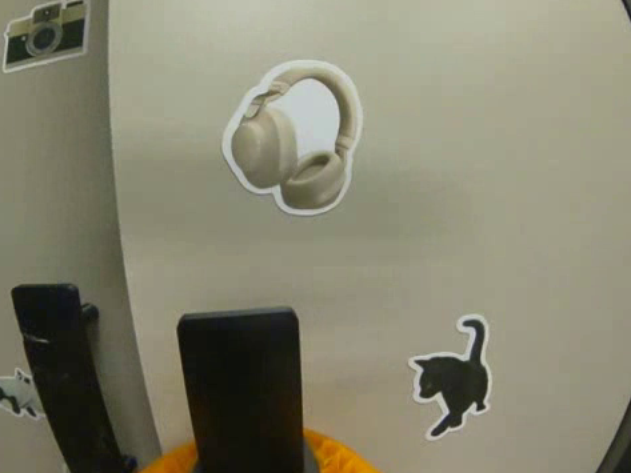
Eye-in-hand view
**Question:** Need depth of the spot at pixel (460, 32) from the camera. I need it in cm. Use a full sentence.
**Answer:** The spot at pixel (460, 32) sits 12.4 centimetres from the camera.

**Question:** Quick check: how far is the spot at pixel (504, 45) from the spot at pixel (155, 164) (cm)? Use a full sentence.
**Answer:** The distance from the spot at pixel (504, 45) to the spot at pixel (155, 164) is 12.7 centimetres.

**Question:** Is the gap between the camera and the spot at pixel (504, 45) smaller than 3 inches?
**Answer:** No

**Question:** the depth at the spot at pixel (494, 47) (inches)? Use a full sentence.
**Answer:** Seen from the camera, the spot at pixel (494, 47) lies at a depth of 5.0 inches.

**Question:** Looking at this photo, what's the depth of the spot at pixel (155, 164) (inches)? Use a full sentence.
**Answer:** The estimated depth of the spot at pixel (155, 164) from the camera is 4.6 inches.

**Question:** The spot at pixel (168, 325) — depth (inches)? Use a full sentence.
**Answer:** The spot at pixel (168, 325) lies at roughly 4.8 inches from the camera.

